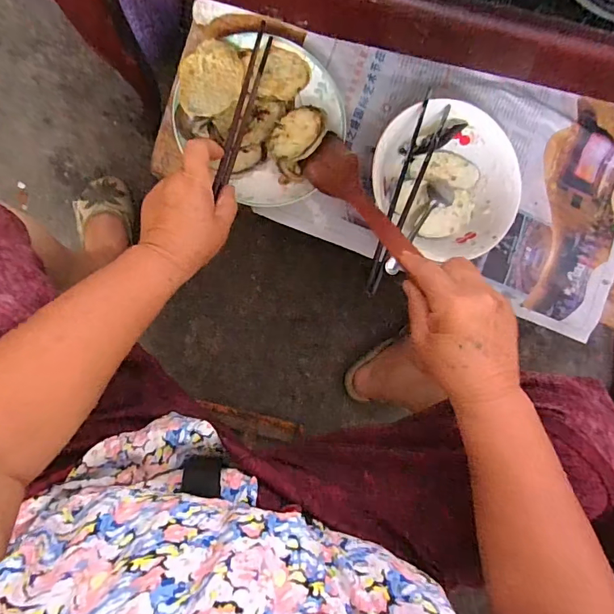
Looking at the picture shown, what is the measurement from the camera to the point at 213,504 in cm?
28.7

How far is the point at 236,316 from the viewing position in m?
0.807

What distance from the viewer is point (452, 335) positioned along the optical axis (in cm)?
33.9

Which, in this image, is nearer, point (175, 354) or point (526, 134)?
point (526, 134)

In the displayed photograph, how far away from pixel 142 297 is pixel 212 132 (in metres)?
0.240

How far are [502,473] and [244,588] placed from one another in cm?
21.9

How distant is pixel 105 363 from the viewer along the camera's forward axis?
35.2 cm

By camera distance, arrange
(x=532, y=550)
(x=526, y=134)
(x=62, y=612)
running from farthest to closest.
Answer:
1. (x=526, y=134)
2. (x=532, y=550)
3. (x=62, y=612)

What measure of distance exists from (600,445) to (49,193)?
86.0cm

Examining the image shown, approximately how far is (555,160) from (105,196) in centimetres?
69.9

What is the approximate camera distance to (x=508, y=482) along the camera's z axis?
332 millimetres

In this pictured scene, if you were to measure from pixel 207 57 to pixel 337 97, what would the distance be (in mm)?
157

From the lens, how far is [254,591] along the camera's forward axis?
0.702 ft

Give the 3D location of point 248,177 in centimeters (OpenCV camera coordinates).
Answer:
(-7.1, -15.6, 52.6)

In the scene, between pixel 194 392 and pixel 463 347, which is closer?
pixel 463 347

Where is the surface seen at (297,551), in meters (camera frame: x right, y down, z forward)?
(-0.006, 0.145, 0.257)

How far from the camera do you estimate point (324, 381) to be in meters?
0.823

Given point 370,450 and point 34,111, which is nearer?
point 370,450

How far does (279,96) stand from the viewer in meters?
0.511

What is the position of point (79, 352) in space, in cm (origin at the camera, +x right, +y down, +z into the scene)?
(-17.2, 3.4, 32.9)

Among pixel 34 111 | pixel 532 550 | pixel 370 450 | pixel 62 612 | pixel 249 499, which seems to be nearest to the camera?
pixel 62 612

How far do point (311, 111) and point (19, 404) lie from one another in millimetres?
412

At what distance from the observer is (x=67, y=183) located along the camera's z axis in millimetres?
762
